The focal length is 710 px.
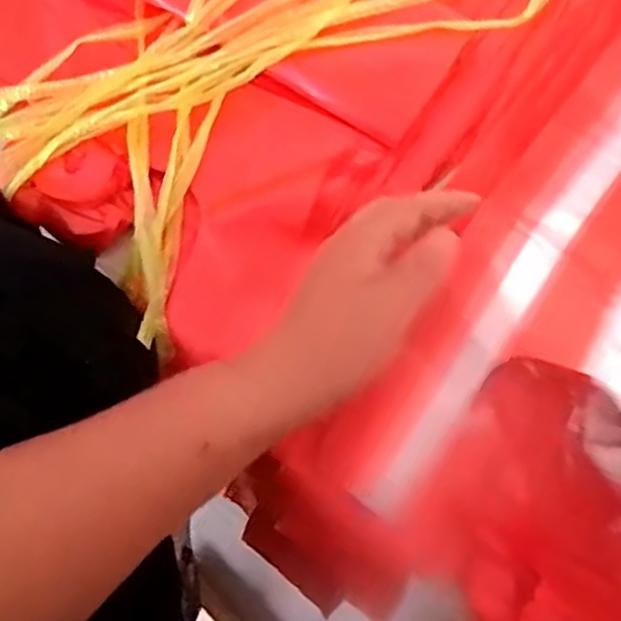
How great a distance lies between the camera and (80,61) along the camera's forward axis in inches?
18.40

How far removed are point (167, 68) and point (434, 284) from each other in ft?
0.792

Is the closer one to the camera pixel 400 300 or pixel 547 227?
pixel 400 300

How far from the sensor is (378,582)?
0.454 meters

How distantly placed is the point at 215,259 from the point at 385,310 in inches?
5.74

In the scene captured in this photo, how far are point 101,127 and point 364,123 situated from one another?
181mm

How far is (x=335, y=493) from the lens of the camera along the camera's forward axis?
449 mm

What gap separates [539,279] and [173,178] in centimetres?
24.1

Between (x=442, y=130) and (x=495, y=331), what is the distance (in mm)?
156

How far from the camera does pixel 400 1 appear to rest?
1.627ft

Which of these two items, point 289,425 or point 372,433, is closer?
point 289,425

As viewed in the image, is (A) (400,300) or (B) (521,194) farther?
(B) (521,194)

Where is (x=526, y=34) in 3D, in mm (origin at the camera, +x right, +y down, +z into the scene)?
(152, -198, 515)

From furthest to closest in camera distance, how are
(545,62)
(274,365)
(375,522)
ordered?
(545,62) > (375,522) > (274,365)

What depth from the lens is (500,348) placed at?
0.448 meters

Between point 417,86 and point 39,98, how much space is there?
0.261 meters

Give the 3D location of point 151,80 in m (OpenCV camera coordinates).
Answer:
(-0.109, -0.159, 0.467)

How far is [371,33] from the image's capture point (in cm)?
48.3

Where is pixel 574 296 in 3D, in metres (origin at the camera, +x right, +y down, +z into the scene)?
(0.157, -0.011, 0.459)

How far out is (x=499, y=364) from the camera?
1.464 feet

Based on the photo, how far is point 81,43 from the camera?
46.6cm

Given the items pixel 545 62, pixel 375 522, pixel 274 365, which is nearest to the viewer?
pixel 274 365

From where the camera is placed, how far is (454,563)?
44.7 cm
